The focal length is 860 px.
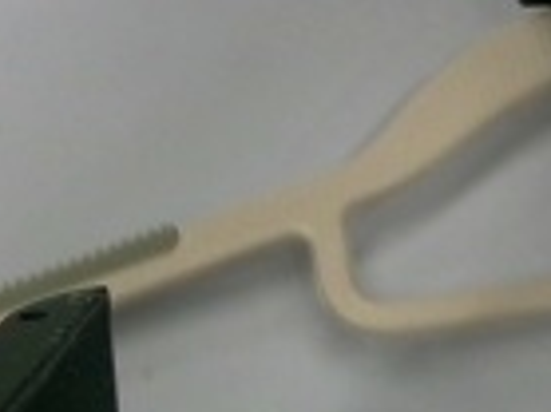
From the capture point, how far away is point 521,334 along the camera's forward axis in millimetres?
156

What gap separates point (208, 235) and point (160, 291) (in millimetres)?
15

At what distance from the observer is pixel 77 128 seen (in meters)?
0.189

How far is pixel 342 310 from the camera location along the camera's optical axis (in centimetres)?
15.8

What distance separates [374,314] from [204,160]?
0.051 meters

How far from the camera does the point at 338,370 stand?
0.154 m

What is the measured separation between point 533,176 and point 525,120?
15 millimetres

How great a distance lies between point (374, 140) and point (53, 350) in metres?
0.110

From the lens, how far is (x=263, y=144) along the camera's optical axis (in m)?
0.184

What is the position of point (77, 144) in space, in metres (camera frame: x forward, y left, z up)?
(0.186, 0.041, 0.013)

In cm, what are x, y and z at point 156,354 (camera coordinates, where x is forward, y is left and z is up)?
(15.7, 2.2, -2.7)

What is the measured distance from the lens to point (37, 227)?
175 millimetres

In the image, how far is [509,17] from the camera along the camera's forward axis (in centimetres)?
20.4

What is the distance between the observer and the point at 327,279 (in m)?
0.162

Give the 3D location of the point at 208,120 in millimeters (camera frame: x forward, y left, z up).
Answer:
(189, 14, 18)

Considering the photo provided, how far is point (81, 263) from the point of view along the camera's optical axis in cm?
16.9

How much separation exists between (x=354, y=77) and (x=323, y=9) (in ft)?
0.073
